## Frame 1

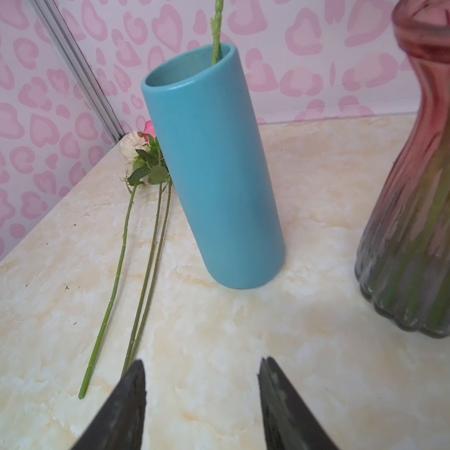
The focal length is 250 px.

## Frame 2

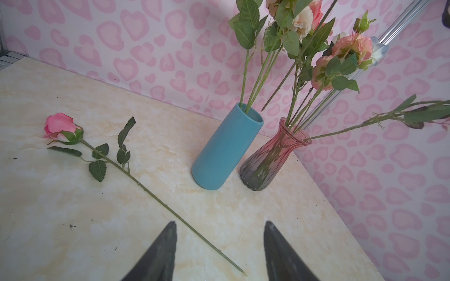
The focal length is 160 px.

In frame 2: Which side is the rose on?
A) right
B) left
B
